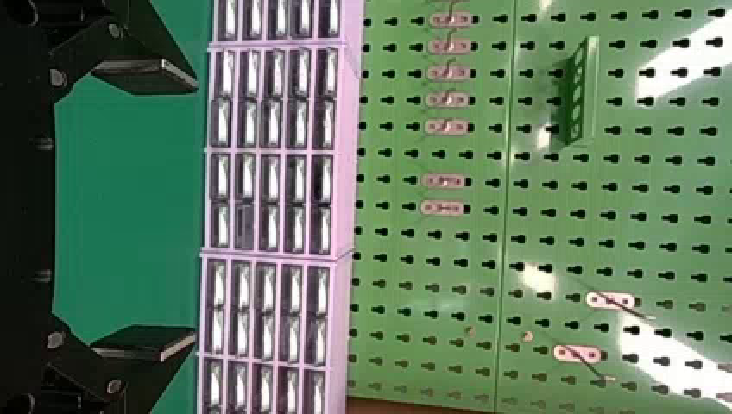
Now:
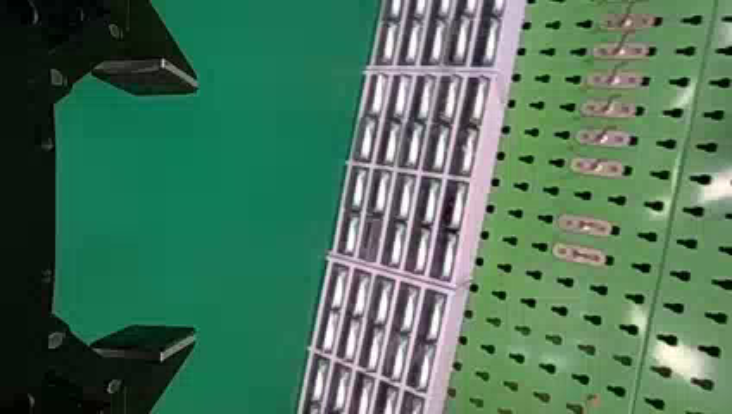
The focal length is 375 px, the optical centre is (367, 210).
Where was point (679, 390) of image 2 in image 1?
[529, 305]
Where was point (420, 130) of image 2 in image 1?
[277, 107]
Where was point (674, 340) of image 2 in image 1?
[521, 266]
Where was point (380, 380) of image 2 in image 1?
[278, 365]
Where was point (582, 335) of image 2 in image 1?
[454, 278]
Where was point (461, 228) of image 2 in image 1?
[333, 201]
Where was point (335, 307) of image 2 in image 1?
[218, 305]
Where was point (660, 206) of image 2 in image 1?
[498, 155]
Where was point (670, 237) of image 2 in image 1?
[509, 180]
